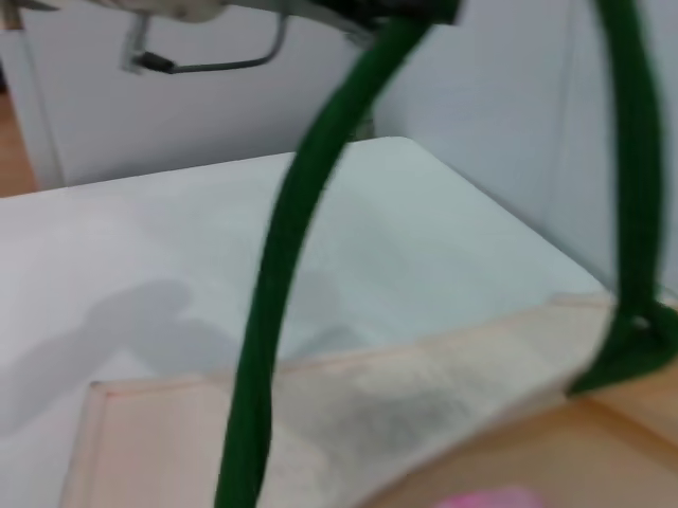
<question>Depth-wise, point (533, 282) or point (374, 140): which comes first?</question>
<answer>Point (533, 282)</answer>
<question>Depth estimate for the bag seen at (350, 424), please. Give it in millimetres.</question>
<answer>Approx. 397 mm</answer>
